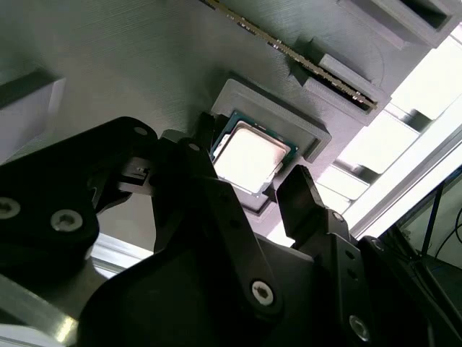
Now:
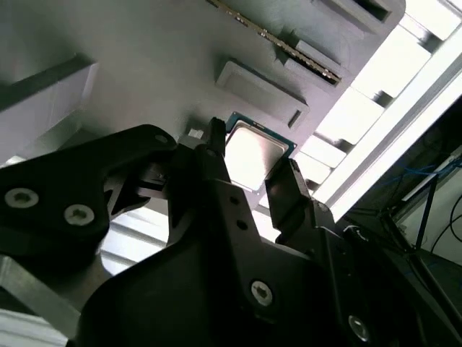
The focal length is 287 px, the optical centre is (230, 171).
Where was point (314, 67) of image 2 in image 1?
[342, 89]
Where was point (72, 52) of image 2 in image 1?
[31, 65]
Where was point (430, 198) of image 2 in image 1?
[436, 202]
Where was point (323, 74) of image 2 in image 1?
[354, 97]
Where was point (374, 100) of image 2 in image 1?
[405, 121]
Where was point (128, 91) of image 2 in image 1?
[103, 113]
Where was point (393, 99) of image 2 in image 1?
[431, 121]
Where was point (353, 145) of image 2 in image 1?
[379, 175]
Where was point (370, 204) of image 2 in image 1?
hidden
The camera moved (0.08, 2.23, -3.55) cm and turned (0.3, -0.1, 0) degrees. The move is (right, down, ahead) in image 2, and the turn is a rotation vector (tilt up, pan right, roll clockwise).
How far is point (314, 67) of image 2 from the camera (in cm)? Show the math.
In image 1: (342, 89)
Lens distortion: small
Without the rotation = (342, 89) rotated by (-0.3, 0.1, 0) degrees = (342, 91)
Shift in x = 342 − 314 = 28 px
Pixels from centre = 342 − 230 = 112 px
Depth = (focal length × move right − pixels from centre × move ahead) ÷ shift = (287 × 0.08 − 112 × (-3.55)) ÷ 28 = (22.96 − (-397.6)) ÷ 28 = 420.56 ÷ 28 = 15.0 cm
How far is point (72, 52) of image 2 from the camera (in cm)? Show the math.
In image 1: (31, 65)
Lens distortion: small
Without the rotation = (31, 65) rotated by (-0.3, 0.1, 0) degrees = (32, 67)
Shift in x = 32 − 72 = -40 px
Pixels from centre = 32 − 230 = -198 px
Depth = (focal length × move right − pixels from centre × move ahead) ÷ shift = (287 × 0.08 − (-198) × (-3.55)) ÷ (-40) = (22.96 − 702.9) ÷ (-40) = -679.94 ÷ (-40) = 17.0 cm
